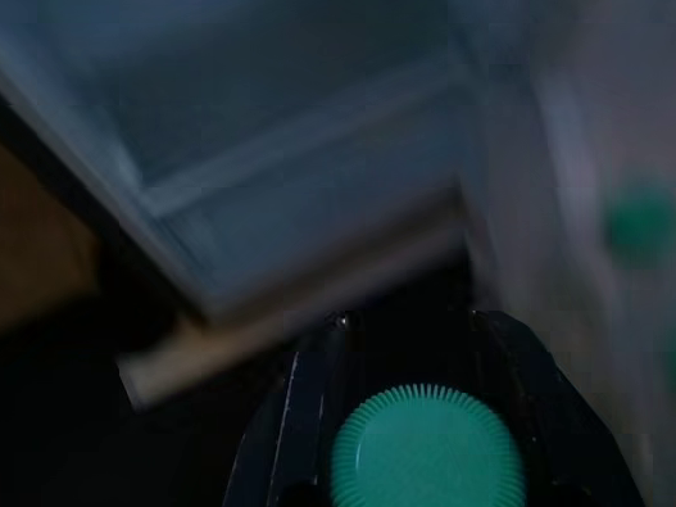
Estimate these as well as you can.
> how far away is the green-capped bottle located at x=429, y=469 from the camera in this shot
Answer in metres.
The camera is 0.072 m from the green-capped bottle located at x=429, y=469.
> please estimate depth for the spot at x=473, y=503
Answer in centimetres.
About 7.1 cm.
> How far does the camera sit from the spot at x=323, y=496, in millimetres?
76 mm.
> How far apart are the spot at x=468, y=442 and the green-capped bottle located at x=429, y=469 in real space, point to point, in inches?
About 0.3 in, straight-line.
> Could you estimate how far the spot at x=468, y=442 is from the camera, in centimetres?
I'd estimate 7.3 cm.
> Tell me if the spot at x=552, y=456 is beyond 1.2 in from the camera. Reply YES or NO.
YES
